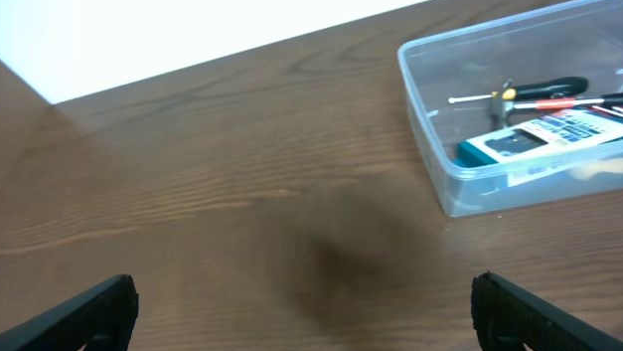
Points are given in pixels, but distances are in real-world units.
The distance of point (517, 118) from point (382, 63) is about 21.1 centimetres.
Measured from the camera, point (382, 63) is 50.1 centimetres away.
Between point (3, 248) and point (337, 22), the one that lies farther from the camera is point (337, 22).
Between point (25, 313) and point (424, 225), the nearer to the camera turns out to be point (424, 225).
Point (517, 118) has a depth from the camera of 38.2 centimetres.
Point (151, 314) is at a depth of 34.7 centimetres.
